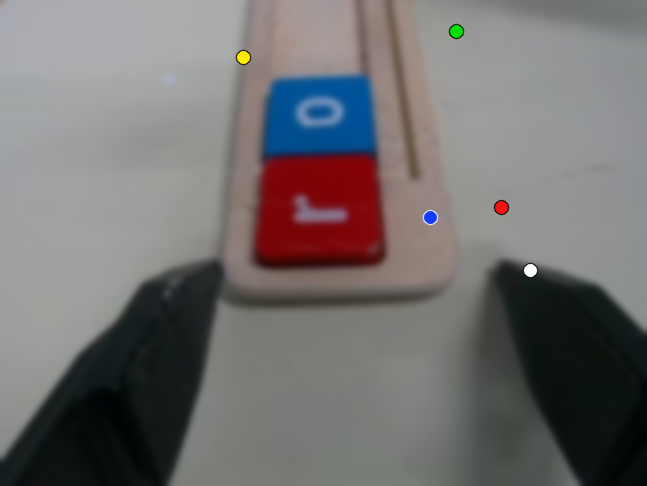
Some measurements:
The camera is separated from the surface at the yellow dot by 14.1 cm.
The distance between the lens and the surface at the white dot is 8.7 cm.
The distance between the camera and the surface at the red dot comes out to 10.4 cm.
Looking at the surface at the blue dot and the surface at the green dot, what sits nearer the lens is the surface at the blue dot.
